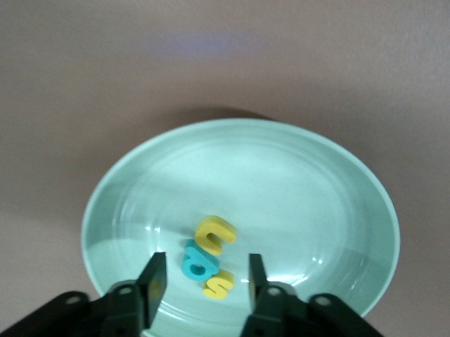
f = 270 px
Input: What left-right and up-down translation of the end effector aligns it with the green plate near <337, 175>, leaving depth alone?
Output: Right 3.0 inches, then up 2.2 inches.
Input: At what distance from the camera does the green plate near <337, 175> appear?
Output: 6.3 inches.
